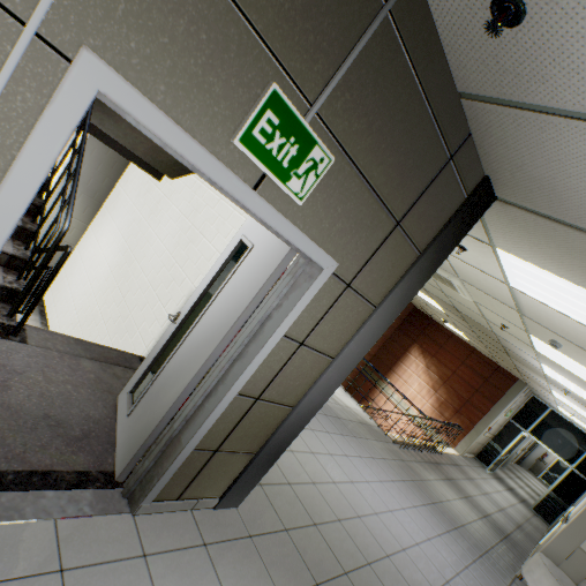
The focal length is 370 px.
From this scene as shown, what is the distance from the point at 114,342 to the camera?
5.03 m

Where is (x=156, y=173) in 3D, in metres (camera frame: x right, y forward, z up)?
(-2.15, 5.89, 1.85)

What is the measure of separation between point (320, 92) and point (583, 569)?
8.26 meters

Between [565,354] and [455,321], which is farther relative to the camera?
[455,321]

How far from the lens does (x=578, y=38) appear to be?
140 centimetres

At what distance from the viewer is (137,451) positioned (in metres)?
2.52

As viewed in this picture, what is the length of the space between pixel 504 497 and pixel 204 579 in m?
12.5

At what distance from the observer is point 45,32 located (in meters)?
1.09

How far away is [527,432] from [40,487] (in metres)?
15.7

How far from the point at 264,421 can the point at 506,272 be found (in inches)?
123

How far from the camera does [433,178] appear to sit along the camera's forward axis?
2357mm

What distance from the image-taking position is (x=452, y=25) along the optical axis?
1741mm

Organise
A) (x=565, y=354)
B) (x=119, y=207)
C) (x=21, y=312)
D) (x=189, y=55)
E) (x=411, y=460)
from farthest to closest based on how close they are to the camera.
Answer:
1. (x=411, y=460)
2. (x=119, y=207)
3. (x=565, y=354)
4. (x=21, y=312)
5. (x=189, y=55)

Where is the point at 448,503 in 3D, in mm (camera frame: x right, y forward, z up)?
(3076, 7126, -4197)

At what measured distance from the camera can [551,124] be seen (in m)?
1.83

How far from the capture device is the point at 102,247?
21.3 ft

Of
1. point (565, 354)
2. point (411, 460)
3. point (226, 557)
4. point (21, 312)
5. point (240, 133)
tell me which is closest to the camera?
point (240, 133)

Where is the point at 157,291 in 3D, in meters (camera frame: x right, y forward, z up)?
(-1.79, 4.84, 0.01)

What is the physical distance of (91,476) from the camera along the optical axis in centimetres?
246

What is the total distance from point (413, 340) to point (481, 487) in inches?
237

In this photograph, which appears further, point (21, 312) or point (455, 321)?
point (455, 321)

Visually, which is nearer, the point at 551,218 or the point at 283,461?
the point at 551,218

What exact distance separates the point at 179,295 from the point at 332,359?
244 centimetres
